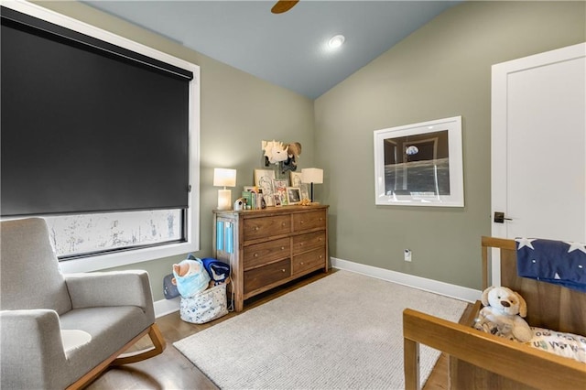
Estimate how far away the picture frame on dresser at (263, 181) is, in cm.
318.9
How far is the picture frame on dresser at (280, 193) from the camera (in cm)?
333.4
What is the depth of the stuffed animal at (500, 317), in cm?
121.7
